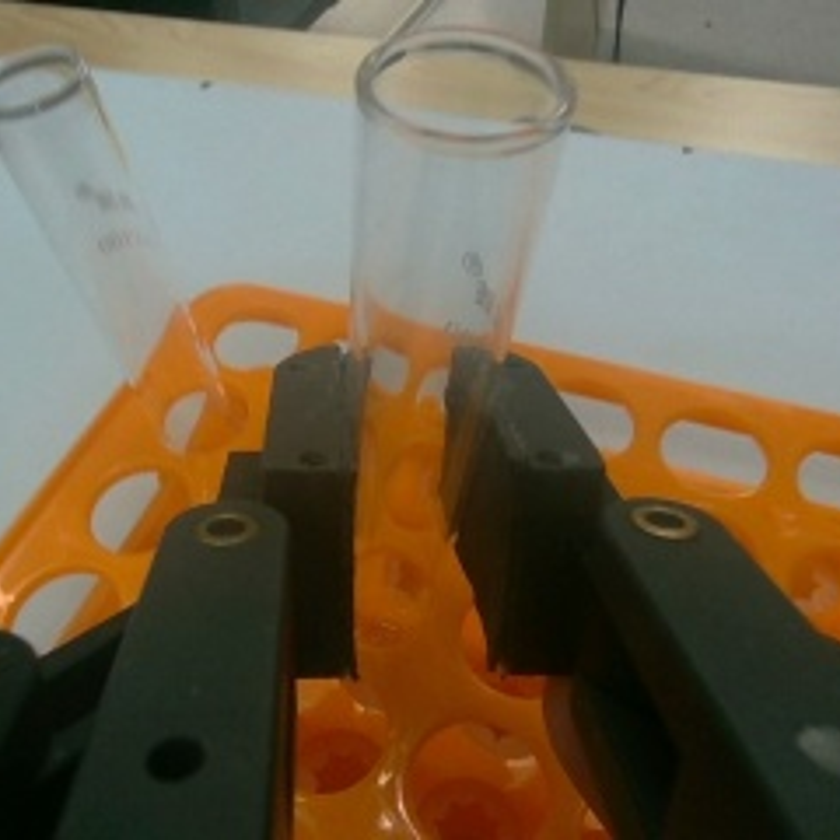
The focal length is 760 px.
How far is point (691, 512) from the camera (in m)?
0.077
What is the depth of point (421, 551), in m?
0.096
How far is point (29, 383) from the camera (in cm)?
22.4
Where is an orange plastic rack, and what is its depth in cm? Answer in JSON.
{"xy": [432, 778], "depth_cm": 10.3}
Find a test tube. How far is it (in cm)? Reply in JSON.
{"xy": [33, 96], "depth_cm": 9.2}
